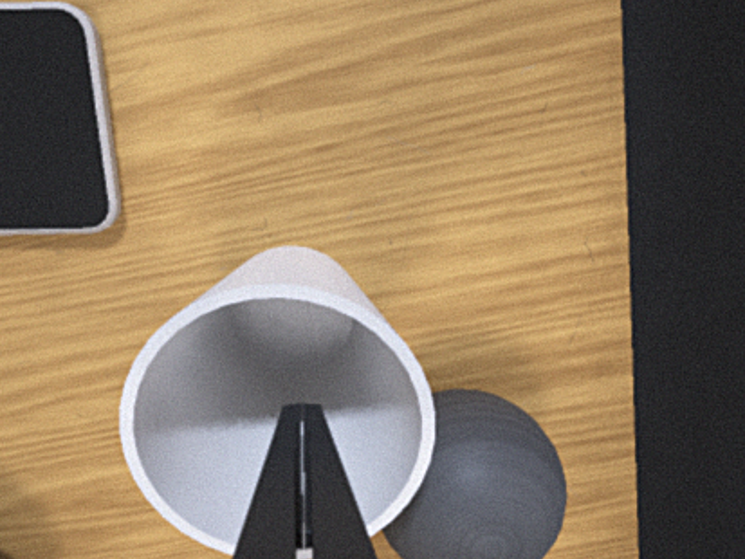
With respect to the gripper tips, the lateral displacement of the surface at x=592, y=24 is 96 mm right.
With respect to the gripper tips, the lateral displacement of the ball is 53 mm right.
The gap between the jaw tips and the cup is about 90 mm.
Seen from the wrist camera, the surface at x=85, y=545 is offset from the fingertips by 95 mm left.
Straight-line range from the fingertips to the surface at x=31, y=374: 143 mm.
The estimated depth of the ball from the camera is 170 mm.
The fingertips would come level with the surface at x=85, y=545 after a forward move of 74 mm.
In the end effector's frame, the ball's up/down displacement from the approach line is 46 mm down.
